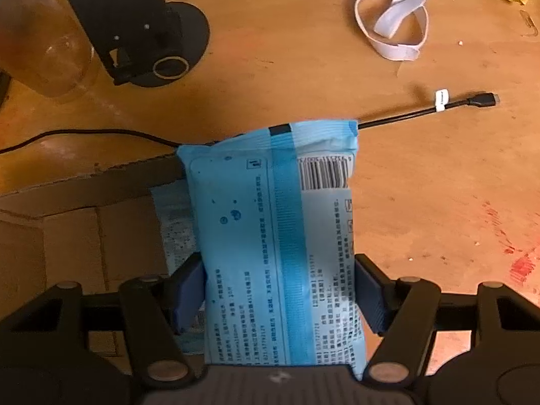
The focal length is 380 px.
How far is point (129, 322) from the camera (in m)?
0.072
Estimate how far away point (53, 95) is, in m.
0.303
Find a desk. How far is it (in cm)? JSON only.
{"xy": [457, 184], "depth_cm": 26.7}
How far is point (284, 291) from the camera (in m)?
0.127
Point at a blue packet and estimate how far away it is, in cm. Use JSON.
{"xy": [279, 235], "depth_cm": 12.9}
